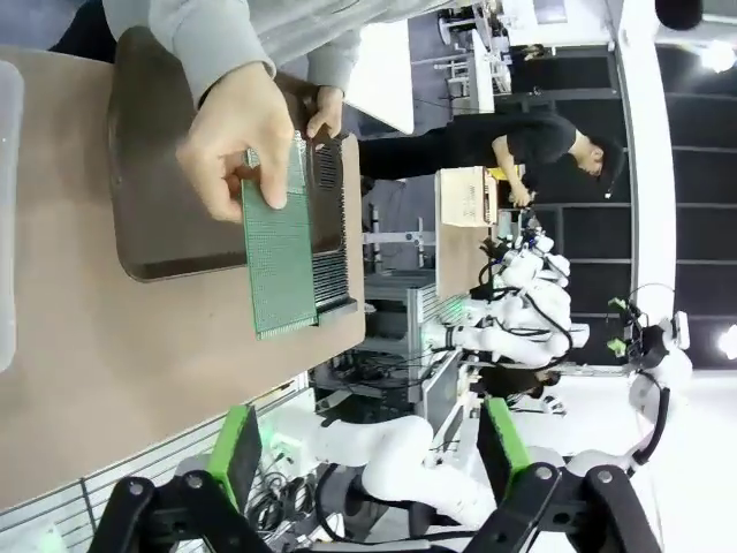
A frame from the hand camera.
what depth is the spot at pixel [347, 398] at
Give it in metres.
Roughly 2.504 m.
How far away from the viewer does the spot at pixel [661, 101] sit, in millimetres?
Roughly 4625 mm.
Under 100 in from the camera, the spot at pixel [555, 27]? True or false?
False.
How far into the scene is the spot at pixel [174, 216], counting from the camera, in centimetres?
Roughly 43.9 cm.
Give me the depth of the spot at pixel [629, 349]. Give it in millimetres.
Roughly 720 mm.
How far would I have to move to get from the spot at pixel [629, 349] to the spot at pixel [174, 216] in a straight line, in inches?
Roughly 32.7 in.
